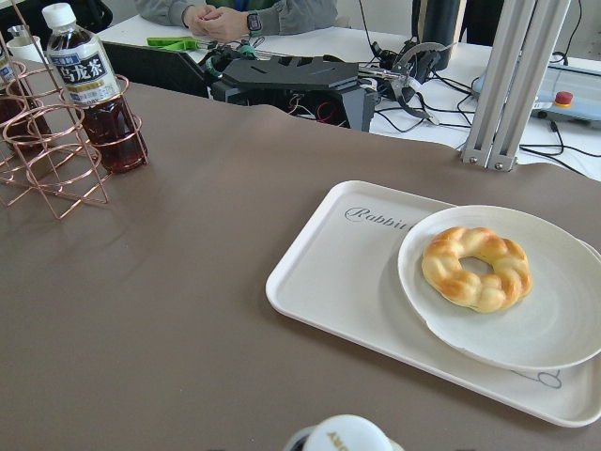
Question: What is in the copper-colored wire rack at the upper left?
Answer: Bottles of dark liquid

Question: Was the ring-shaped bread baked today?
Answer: I can't tell from the photo.

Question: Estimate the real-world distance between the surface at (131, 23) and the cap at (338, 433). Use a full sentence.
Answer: A straight line from the surface at (131, 23) to the cap at (338, 433) would be 60.2 inches long.

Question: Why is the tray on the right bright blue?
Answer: It isn't blue; it's cream-white.

